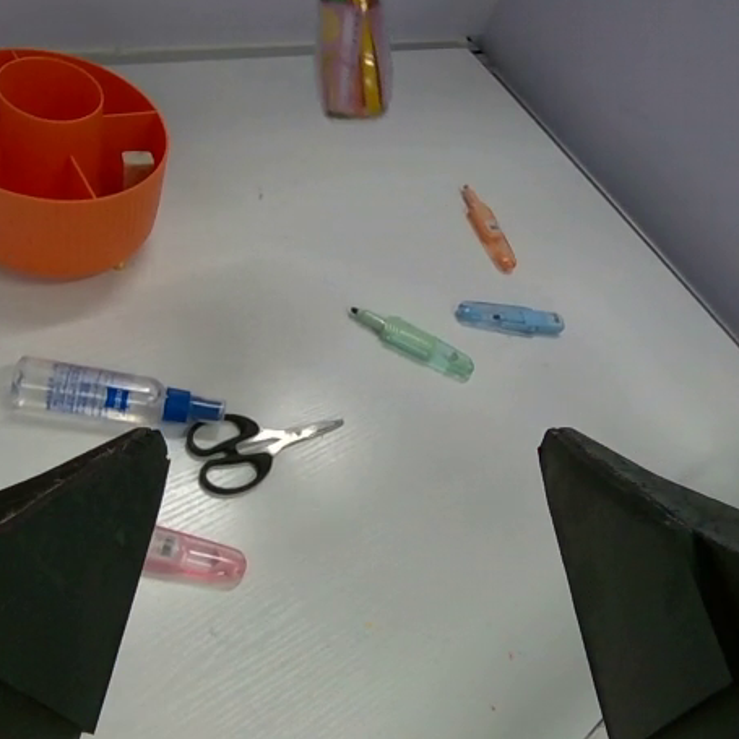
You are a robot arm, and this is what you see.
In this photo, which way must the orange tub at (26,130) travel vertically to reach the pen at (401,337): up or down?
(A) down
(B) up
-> A
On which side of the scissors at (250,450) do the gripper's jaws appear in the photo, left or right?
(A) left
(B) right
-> B
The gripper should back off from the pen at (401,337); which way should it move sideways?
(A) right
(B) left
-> B
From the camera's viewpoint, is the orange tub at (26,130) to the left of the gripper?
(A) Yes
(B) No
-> A
